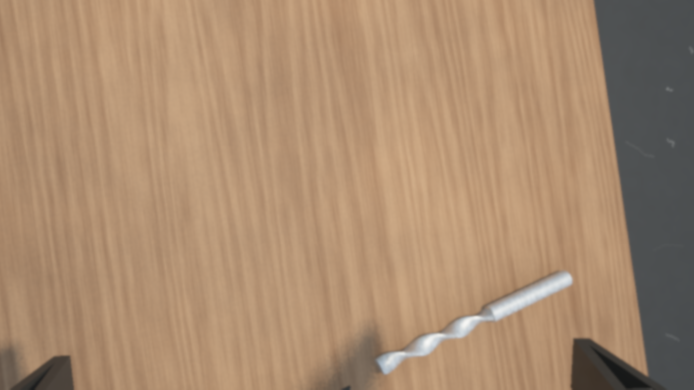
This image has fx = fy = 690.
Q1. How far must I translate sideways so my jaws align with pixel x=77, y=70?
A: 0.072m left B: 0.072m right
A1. A: 0.072m left

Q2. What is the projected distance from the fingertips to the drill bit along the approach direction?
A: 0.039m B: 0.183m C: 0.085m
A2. C: 0.085m

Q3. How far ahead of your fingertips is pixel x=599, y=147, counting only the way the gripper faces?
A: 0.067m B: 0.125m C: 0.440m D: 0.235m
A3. B: 0.125m

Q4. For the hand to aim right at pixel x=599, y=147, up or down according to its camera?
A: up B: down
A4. A: up

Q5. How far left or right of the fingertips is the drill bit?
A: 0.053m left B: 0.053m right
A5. B: 0.053m right

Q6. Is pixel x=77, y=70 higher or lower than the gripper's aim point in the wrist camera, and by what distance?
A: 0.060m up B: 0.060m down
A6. A: 0.060m up

